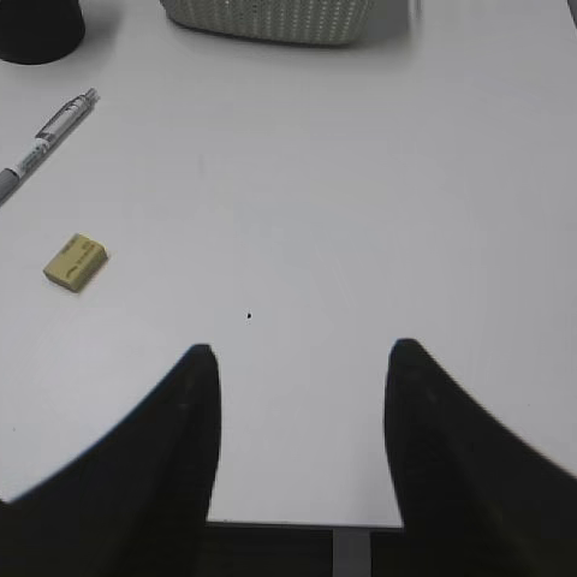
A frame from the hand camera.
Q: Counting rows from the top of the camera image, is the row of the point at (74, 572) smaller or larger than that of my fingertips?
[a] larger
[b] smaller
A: a
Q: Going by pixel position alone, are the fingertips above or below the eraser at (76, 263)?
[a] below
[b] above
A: a
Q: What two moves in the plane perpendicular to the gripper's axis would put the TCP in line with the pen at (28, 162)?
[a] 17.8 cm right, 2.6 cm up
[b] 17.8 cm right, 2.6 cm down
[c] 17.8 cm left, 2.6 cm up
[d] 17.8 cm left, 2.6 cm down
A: d
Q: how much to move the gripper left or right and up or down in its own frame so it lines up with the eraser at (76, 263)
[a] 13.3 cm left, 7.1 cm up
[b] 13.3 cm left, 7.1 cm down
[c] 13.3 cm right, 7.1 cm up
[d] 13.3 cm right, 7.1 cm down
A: b
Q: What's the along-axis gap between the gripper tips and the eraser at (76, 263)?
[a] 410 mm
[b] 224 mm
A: b
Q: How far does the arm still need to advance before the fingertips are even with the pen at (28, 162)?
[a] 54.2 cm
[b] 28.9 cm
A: b
